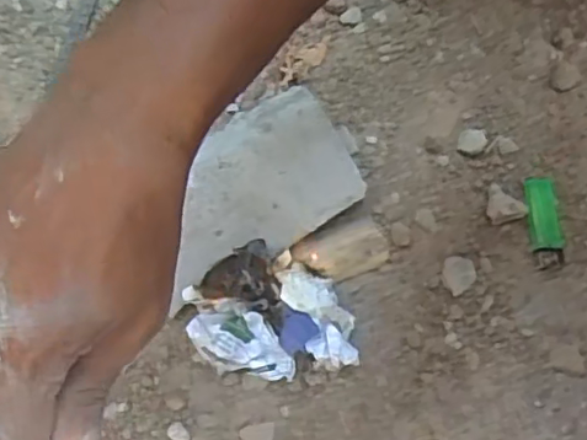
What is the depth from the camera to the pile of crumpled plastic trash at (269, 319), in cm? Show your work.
Opposite edges: (186, 326), (355, 326)
Real size parallel to the image plane ≈ 13.4 cm
Size in pixels = 355 − 186 = 169 px
Focal length ≈ 710 px
Depth = focal length × real size ÷ size in pixels = 710 × 13.4 ÷ 169 = 56.3 cm
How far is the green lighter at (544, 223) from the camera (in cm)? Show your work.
Opposite edges: (535, 177), (552, 266)
Real size parallel to the image plane ≈ 7.7 cm
Size in pixels = √((552 − 535)² + (266 − 177)²) = 91 px
Depth = focal length × real size ÷ size in pixels = 710 × 7.7 ÷ 91 = 60.1 cm
